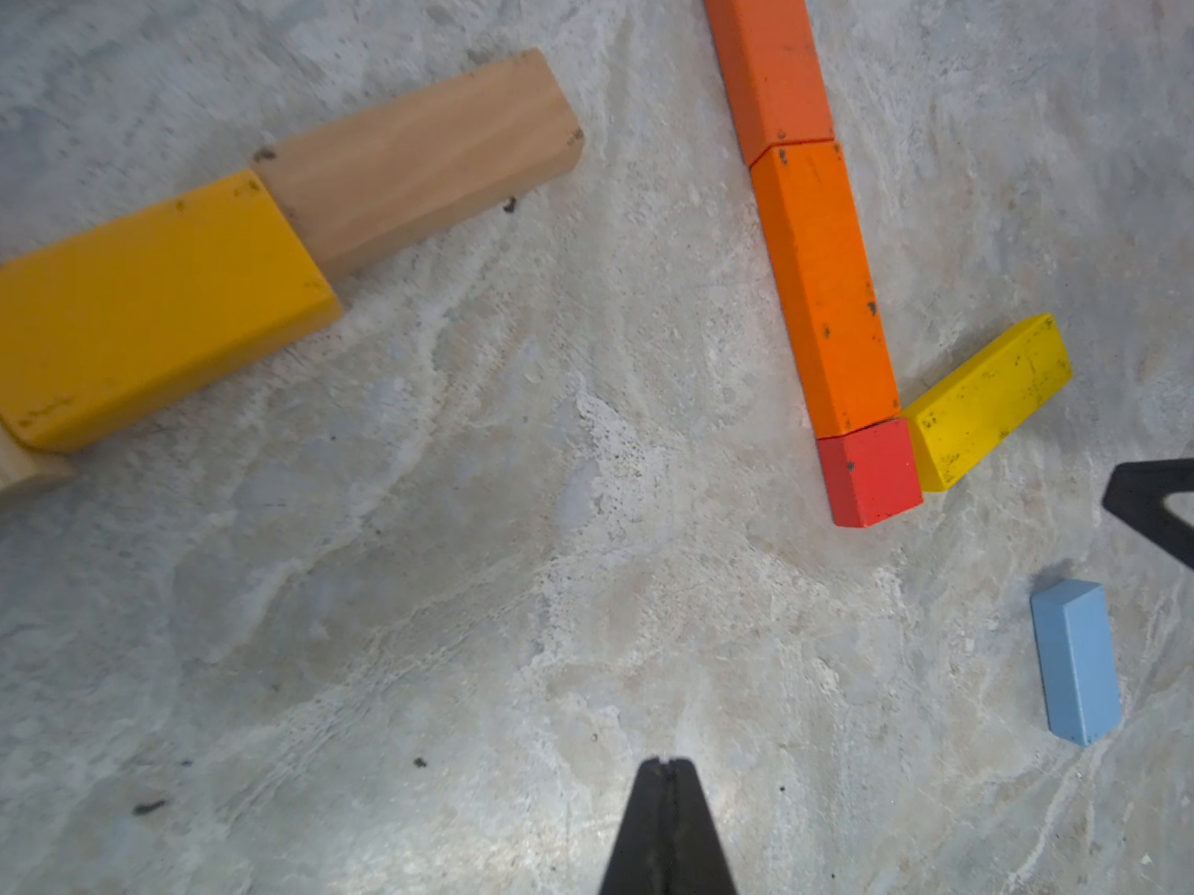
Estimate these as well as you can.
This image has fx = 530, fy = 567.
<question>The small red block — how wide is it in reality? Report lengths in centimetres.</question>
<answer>Approximately 3.3cm.</answer>
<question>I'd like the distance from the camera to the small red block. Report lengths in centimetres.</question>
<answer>It's about 17.9cm away.</answer>
